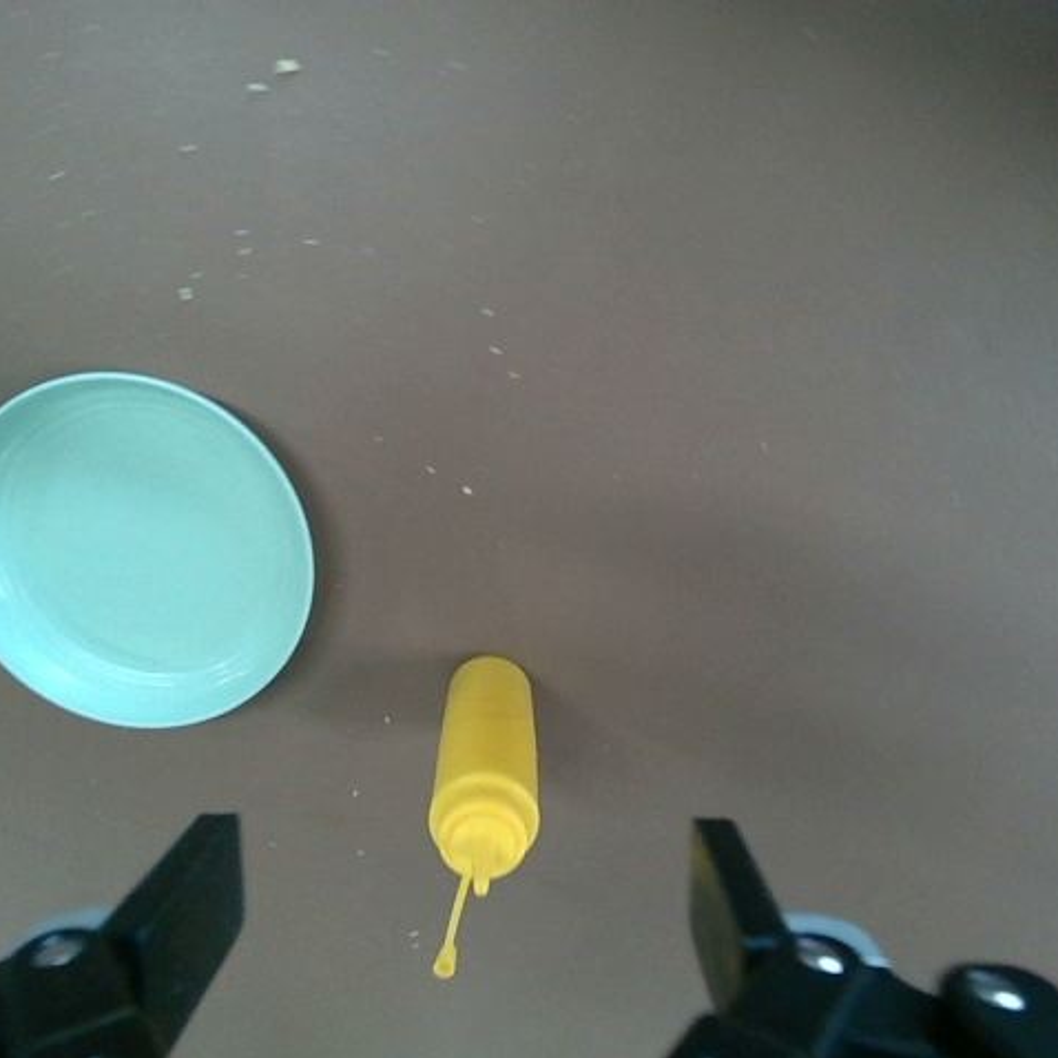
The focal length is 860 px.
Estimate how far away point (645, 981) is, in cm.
56.0
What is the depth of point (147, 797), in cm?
52.6
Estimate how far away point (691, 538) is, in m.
0.480
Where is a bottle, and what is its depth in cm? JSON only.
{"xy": [483, 775], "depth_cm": 37.3}
